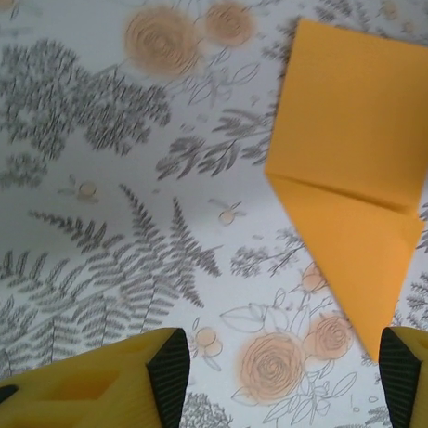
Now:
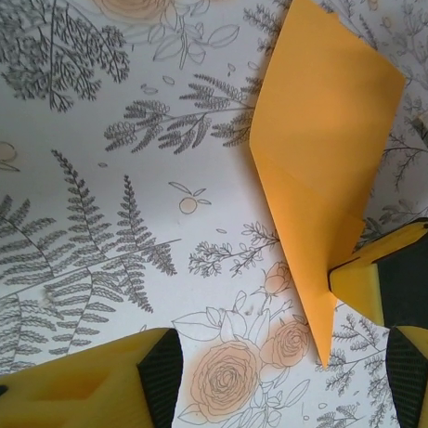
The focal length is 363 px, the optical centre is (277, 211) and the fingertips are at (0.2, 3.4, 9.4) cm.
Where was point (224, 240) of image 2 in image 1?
[260, 245]
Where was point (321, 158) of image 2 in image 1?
[348, 164]
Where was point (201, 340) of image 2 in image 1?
[246, 331]
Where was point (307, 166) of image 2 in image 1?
[334, 174]
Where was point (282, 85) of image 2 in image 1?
[303, 105]
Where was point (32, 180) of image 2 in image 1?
[107, 208]
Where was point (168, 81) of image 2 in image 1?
[202, 118]
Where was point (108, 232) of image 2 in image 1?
[163, 243]
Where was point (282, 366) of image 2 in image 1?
[327, 358]
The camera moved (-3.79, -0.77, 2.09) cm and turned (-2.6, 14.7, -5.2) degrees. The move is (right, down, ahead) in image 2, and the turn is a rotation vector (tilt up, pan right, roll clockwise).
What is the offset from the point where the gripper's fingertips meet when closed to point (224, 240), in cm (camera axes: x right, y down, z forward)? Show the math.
Match in image 1: (260, 245)
Lens distortion: small
Corrected for the turn = (260, 245) rotated by (2.6, -14.7, 5.2) degrees = (161, 223)
Shift in x = 161 - 224 = -63 px
Pixels from centre = 161 - 277 = -116 px
Depth = (focal length * move right - pixels from centre * move ahead) / shift = (363 * (-3.79) - (-116) * 2.09) / (-63) = (-1375.77 - (-242.44)) / (-63) = -1133.33 / (-63) = 18.0 cm
Right of the camera = (x - centre x) * depth / focal length = (224 - 277) * 18.0 / 363 = -2.6 cm
Down from the camera = (y - centre y) * depth / focal length = (240 - 211) * 18.0 / 363 = 1.4 cm
From the fingertips = (right, down, depth) - fingertips = (-2.6, 1.4, 18.0) - (0.2, 3.4, 9.4) = (-2.8, -2.0, 8.6) cm
Between the fingers? no
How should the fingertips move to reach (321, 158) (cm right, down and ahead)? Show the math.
Match in image 1: (348, 164)
Lens distortion: small
Corrected for the turn = (348, 164) rotated by (2.6, -14.7, 5.2) degrees = (259, 150)
Shift in x = 259 - 321 = -62 px
Pixels from centre = 259 - 277 = -18 px
Depth = (focal length * move right - pixels from centre * move ahead) / shift = (363 * (-3.79) - (-18) * 2.09) / (-62) = (-1375.77 - (-37.62)) / (-62) = -1338.15 / (-62) = 21.6 cm
Right of the camera = (x - centre x) * depth / focal length = (321 - 277) * 21.6 / 363 = 2.6 cm
Down from the camera = (y - centre y) * depth / focal length = (158 - 211) * 21.6 / 363 = -3.2 cm
From the fingertips = (right, down, depth) - fingertips = (2.6, -3.2, 21.6) - (0.2, 3.4, 9.4) = (2.4, -6.6, 12.2) cm
Between the fingers? no
